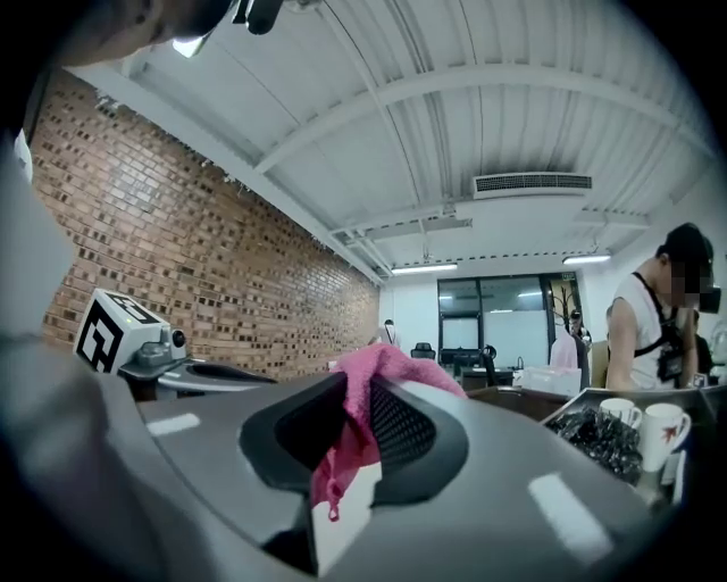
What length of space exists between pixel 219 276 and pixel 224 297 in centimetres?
23.6

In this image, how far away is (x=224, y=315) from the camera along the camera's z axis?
1615mm

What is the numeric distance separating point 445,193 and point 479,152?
742 mm

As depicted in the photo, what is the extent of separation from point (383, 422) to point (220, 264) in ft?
7.386

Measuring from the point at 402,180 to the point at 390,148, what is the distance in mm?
484

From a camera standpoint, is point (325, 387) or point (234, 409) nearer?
point (234, 409)

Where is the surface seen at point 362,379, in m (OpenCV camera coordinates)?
(0.001, 0.063, 0.097)

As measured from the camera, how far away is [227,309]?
5.431 ft

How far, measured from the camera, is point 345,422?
9.1cm

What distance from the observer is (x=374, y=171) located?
2.055 meters

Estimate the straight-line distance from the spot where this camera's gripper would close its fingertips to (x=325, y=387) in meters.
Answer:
0.030

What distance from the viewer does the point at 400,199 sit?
2.422m

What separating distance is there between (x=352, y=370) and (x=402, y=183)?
2.533m

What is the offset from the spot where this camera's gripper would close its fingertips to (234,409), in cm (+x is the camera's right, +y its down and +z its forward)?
(-3.9, -0.6, -6.2)

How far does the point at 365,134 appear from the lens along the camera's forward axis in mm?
1621

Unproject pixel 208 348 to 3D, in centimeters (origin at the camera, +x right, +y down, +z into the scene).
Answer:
(-163.8, 75.9, 140.5)

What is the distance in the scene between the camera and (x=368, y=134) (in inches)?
63.64

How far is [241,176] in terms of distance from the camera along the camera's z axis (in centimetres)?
176.3

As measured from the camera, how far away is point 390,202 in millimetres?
2520

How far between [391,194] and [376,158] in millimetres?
608

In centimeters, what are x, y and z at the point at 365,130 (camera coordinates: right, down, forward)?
(3.7, -163.5, 157.5)
